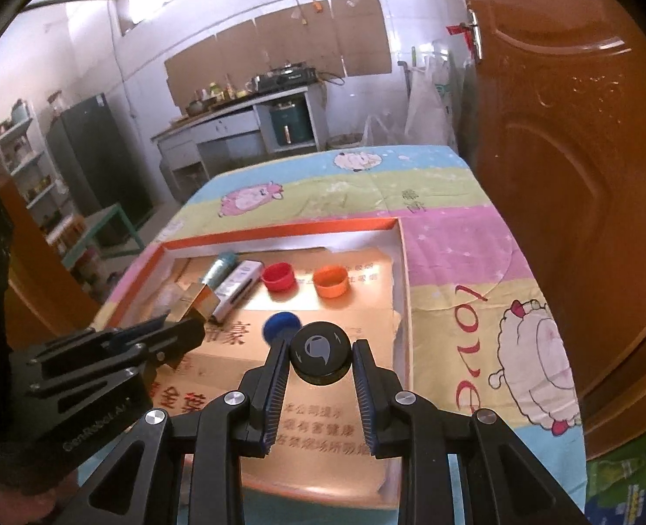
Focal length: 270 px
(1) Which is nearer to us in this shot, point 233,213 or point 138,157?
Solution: point 233,213
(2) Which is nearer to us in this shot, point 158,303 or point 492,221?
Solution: point 158,303
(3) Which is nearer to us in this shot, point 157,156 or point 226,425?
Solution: point 226,425
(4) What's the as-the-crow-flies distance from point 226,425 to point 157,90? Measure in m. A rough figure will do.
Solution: 2.75 m
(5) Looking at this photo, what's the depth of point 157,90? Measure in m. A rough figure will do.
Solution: 1.72 m
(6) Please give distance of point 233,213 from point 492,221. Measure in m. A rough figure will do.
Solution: 0.36 m
